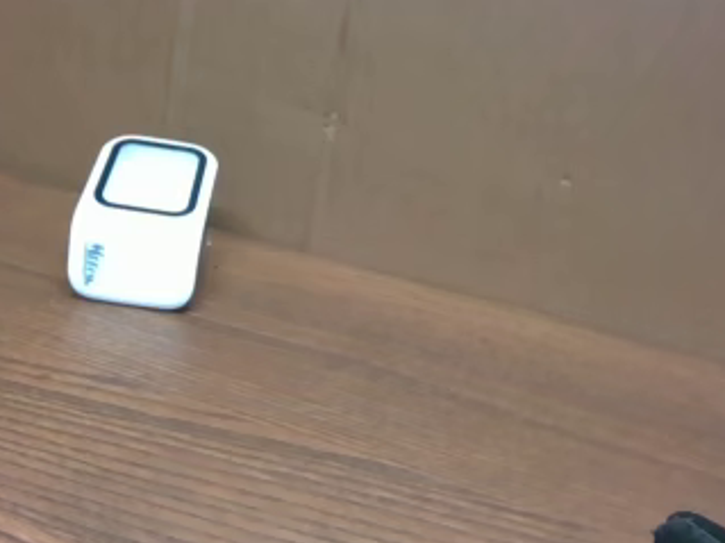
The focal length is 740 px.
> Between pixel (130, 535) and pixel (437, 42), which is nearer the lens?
pixel (130, 535)
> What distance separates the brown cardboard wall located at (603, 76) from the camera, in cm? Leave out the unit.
56.2
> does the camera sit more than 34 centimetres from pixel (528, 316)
yes
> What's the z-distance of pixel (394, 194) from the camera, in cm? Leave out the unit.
62.9
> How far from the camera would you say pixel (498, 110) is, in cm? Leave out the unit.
58.6
